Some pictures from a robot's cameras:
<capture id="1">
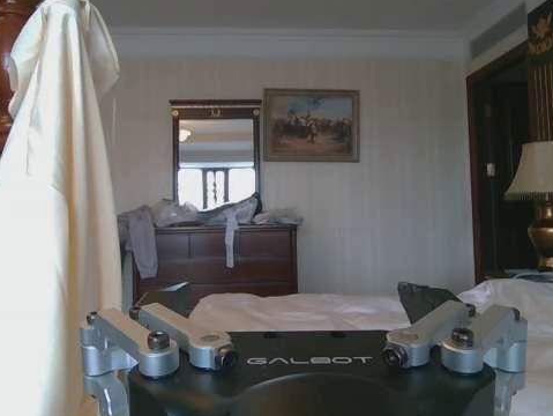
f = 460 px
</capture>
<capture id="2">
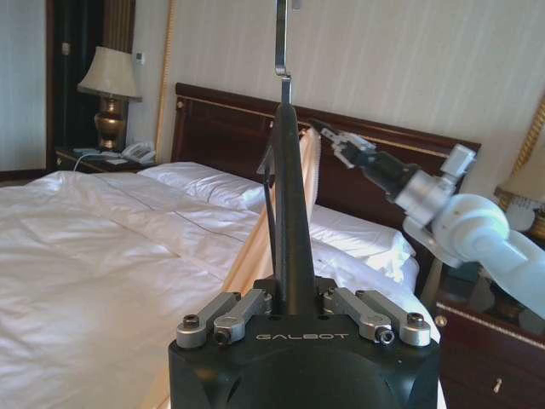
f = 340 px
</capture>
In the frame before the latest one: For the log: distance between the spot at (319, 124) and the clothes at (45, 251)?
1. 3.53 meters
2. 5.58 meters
1
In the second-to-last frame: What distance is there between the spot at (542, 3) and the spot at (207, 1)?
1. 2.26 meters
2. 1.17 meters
1
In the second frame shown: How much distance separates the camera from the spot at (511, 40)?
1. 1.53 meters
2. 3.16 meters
1
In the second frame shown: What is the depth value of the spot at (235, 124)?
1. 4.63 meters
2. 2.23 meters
2
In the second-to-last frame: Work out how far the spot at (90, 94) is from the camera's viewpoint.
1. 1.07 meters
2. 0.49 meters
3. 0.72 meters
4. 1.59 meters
2
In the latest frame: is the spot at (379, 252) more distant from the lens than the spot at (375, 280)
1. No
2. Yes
2
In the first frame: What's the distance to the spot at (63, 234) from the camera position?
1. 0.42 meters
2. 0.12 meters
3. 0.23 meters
1
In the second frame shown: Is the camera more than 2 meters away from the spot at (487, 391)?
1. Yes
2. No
2
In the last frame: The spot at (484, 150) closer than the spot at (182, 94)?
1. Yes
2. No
1
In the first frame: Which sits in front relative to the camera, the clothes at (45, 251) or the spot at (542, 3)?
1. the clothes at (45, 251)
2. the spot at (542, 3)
1
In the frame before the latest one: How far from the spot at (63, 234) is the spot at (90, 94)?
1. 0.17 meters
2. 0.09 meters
1
